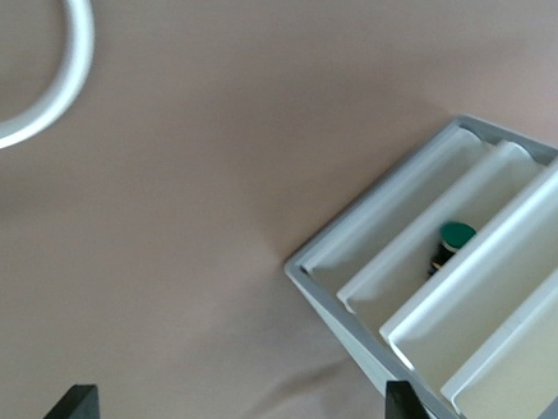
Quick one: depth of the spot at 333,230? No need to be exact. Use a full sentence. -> The spot at 333,230 has a depth from the camera of 0.54 meters.
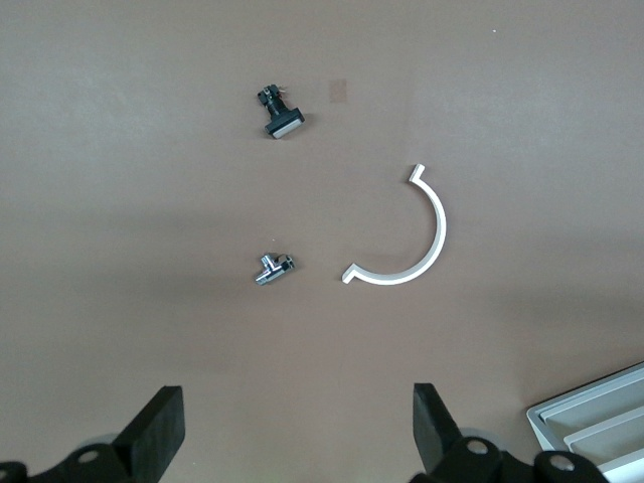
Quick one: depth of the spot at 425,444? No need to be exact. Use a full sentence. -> The spot at 425,444 has a depth from the camera of 0.13 meters.
